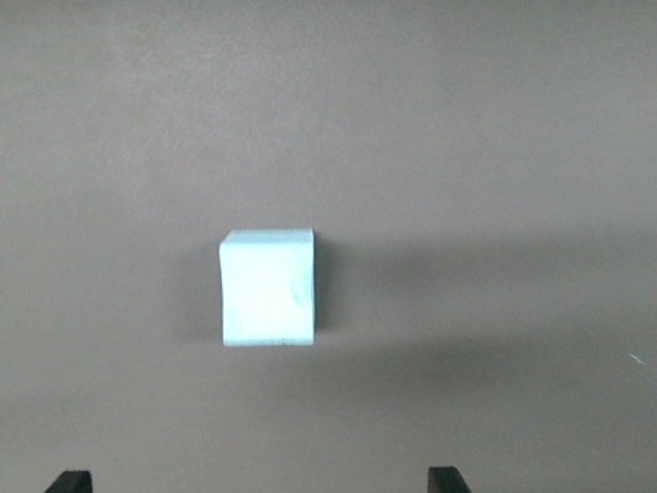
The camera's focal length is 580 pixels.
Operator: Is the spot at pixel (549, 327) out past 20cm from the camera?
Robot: yes
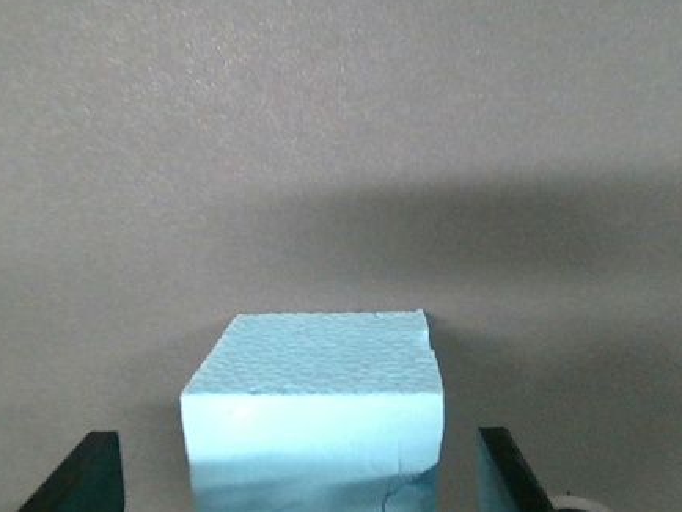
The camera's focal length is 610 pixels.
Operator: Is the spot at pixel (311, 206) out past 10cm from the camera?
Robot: yes
